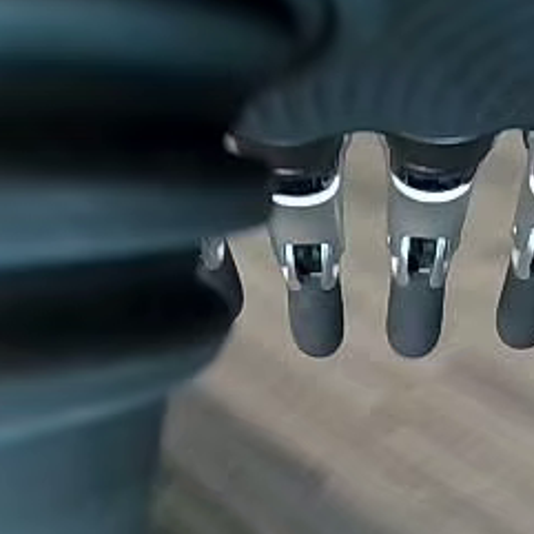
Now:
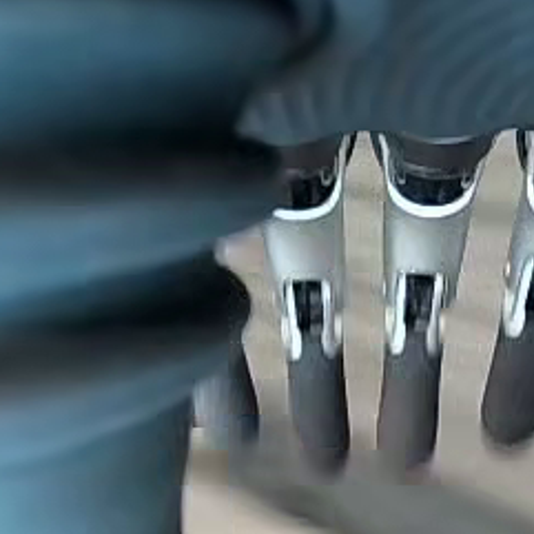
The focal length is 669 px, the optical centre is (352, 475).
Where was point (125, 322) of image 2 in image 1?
on the gripper
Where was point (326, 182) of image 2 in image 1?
on the gripper
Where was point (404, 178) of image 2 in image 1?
on the gripper
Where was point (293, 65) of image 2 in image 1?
on the gripper
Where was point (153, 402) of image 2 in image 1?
on the gripper
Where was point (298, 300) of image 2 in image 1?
on the gripper
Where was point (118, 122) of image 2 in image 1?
on the gripper
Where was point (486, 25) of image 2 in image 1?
on the gripper
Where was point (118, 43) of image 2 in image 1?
on the gripper
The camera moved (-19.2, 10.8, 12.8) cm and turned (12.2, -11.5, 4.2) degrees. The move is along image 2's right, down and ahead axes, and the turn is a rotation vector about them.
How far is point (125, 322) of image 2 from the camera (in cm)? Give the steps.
In image 1: it moves with the camera, so can't triangulate
Depth ≈ 6.0 cm
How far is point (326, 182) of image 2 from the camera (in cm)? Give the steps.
In image 1: it moves with the camera, so can't triangulate
Depth ≈ 11.8 cm
